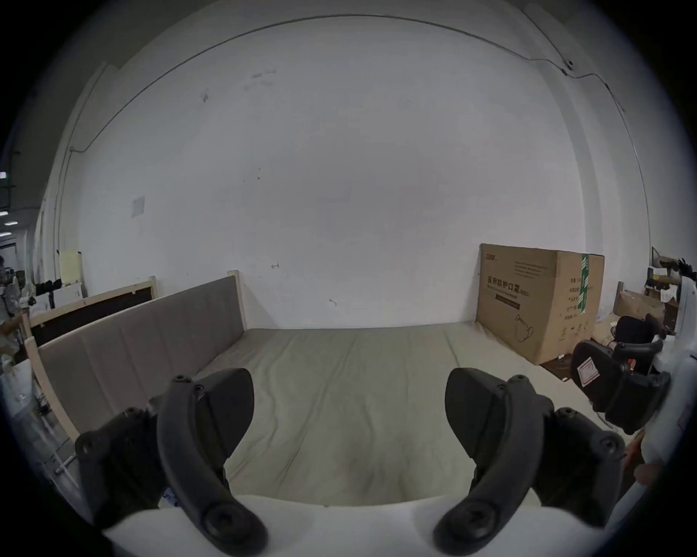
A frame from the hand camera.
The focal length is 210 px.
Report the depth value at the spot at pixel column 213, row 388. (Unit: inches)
The range from the camera to the spot at pixel column 213, row 388 is 2.4 in.

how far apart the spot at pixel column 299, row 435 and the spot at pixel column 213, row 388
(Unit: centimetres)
Going straight from the spot at pixel column 299, row 435 to the spot at pixel column 213, row 388 covers 54.8 cm.

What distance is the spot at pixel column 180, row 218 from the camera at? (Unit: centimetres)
The camera sees the spot at pixel column 180, row 218 at a depth of 110.6 cm.

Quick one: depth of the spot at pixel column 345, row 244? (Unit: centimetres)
The camera sees the spot at pixel column 345, row 244 at a depth of 112.4 cm.

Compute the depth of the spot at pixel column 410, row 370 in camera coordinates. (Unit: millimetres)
Relative to the camera, the spot at pixel column 410, row 370 sits at a depth of 738 mm.

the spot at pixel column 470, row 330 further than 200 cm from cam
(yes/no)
No

